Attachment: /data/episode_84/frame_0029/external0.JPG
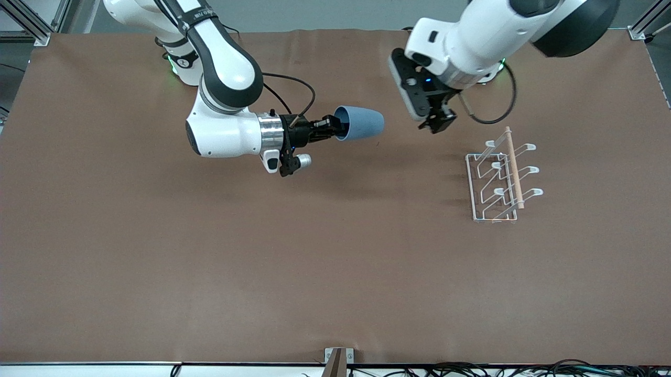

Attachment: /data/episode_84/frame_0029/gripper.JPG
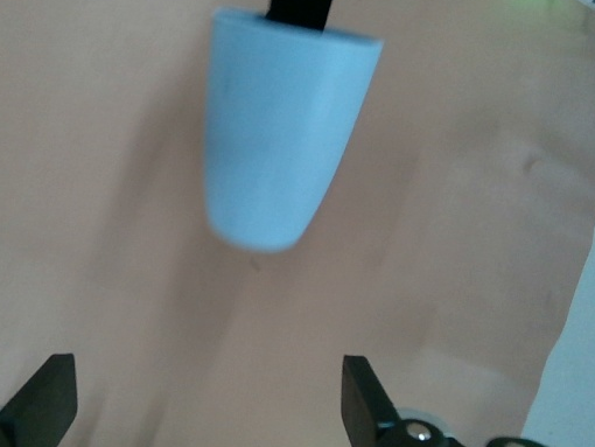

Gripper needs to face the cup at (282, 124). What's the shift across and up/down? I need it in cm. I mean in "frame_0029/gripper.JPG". 3.0 centimetres to the right / 9.7 centimetres up.
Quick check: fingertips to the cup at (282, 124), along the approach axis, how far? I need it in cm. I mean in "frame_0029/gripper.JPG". 3.8 centimetres.
